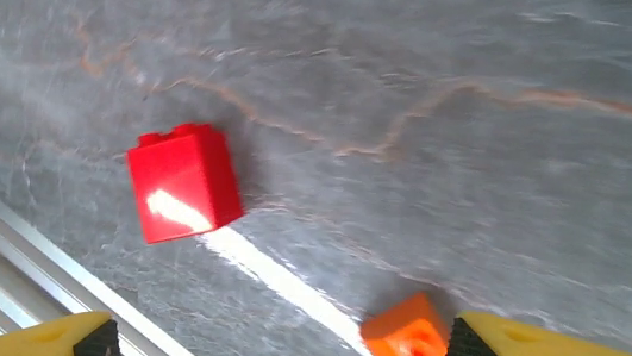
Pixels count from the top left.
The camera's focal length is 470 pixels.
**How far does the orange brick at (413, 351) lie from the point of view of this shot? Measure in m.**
0.161 m.

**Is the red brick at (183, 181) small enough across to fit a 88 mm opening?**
Yes.

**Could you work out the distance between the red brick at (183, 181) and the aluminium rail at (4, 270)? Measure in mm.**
134 mm.

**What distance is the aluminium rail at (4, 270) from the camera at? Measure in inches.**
9.5 in.

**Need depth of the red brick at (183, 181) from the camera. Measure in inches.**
7.0 in.

